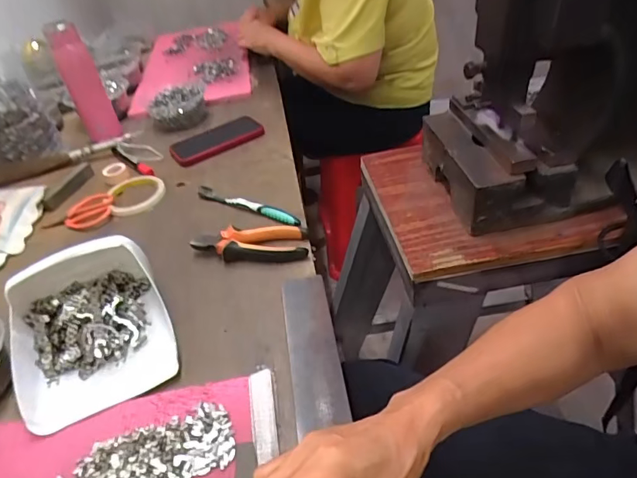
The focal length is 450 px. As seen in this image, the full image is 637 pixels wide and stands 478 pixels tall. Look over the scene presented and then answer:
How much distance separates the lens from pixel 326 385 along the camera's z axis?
421 millimetres

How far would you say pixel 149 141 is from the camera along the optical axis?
2.835 feet

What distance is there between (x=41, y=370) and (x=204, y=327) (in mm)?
169

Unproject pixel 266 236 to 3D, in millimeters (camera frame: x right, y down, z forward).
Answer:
(-68, -3, 592)

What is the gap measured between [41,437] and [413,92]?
1.061m

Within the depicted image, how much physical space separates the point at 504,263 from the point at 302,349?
0.296 m

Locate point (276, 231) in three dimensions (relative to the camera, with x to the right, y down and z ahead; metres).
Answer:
(-0.056, -0.010, 0.590)

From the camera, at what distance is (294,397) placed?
1.370ft

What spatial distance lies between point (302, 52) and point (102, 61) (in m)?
0.575

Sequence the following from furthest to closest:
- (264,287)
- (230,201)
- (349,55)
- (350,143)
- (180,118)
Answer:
(350,143) > (349,55) > (180,118) > (230,201) > (264,287)

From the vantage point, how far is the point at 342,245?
1476mm

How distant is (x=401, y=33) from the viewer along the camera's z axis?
105.7cm

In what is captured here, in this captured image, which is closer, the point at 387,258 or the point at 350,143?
the point at 387,258

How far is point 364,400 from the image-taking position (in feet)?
1.816

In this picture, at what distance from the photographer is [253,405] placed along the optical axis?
41.0 centimetres

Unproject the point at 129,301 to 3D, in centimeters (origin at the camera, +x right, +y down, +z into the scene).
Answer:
(-21.5, 7.2, 50.8)

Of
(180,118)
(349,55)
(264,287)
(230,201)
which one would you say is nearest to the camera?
(264,287)

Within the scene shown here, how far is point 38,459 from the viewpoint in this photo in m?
0.392

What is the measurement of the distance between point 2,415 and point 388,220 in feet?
1.686

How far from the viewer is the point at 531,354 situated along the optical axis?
0.373 meters

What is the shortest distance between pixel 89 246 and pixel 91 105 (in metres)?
0.468

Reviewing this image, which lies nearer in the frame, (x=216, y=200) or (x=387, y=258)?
(x=216, y=200)

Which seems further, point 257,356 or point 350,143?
point 350,143
